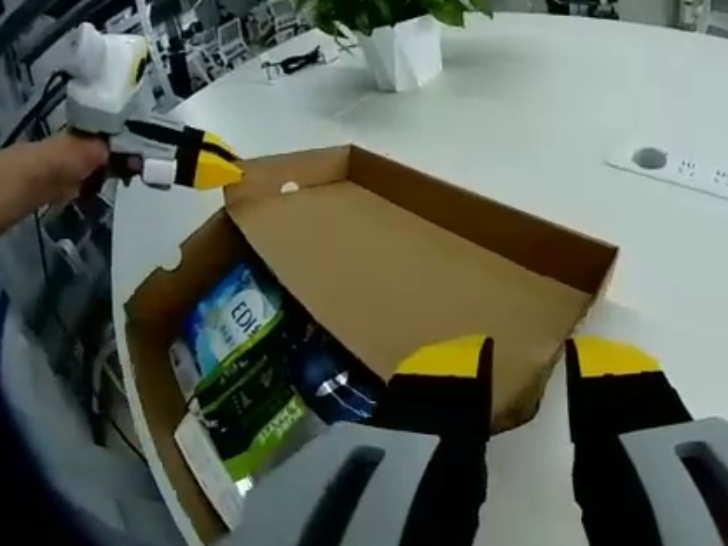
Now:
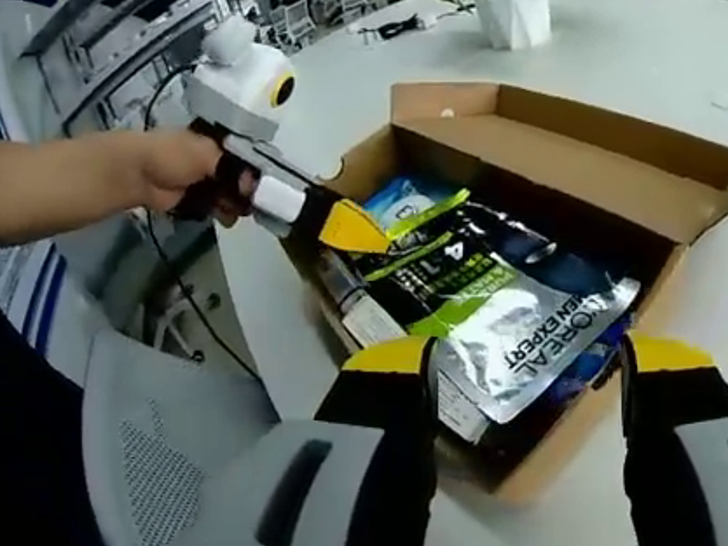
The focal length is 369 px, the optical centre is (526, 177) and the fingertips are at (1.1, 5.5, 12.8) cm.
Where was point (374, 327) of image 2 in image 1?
[197, 452]
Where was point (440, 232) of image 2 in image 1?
[259, 357]
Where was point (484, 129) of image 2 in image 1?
[329, 209]
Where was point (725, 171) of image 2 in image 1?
[596, 270]
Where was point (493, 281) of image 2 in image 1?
[287, 418]
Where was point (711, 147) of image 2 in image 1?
[582, 242]
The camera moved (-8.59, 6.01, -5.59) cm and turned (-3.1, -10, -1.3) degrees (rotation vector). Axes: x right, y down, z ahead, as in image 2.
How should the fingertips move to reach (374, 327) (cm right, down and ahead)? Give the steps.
Match in image 1: (197, 452)
Lens distortion: too large to triangulate
Estimated depth: about 20.0 cm
Right of the camera: about -9.4 cm
Down from the camera: about 9.2 cm
From the fingertips = (right, down, depth) - fingertips = (-9.4, 9.2, 20.0) - (1.1, 5.5, 12.8) = (-10.5, 3.7, 7.2) cm
Between the fingers? no
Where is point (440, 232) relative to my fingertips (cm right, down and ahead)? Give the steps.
Match in image 1: (259, 357)
Lens distortion: too large to triangulate
Estimated depth: about 25.9 cm
Right of the camera: about -6.2 cm
Down from the camera: about 4.0 cm
From the fingertips = (right, down, depth) - fingertips = (-6.2, 4.0, 25.9) - (1.1, 5.5, 12.8) = (-7.3, -1.5, 13.1) cm
Between the fingers? no
